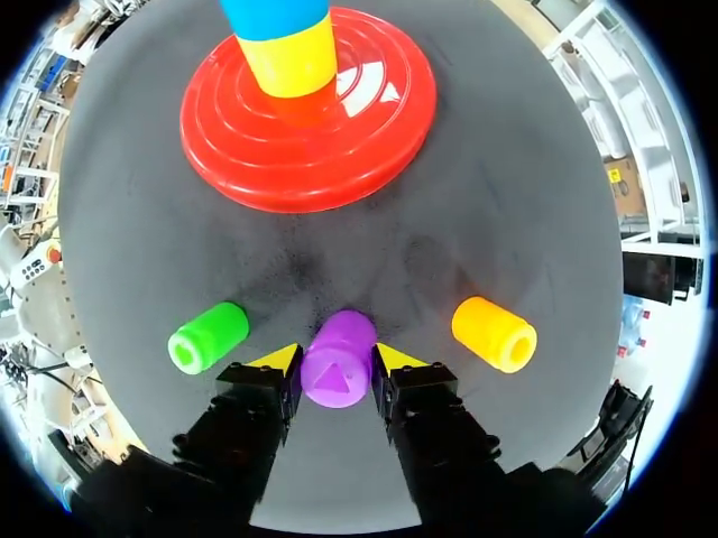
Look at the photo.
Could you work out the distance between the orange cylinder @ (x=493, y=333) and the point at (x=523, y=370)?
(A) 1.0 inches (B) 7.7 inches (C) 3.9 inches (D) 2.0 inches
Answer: C
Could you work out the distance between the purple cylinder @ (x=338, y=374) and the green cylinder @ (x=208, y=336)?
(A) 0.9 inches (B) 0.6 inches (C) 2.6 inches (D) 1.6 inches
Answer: C
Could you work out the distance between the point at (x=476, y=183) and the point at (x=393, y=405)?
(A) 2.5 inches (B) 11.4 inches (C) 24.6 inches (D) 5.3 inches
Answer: D
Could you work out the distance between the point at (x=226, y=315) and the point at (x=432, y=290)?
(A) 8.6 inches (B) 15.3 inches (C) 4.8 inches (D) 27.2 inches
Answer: C
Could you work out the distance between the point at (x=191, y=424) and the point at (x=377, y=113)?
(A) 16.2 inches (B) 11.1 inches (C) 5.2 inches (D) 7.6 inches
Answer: B
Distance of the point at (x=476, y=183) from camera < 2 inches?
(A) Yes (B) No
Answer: B
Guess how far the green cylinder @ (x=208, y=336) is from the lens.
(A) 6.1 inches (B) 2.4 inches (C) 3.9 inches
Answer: C
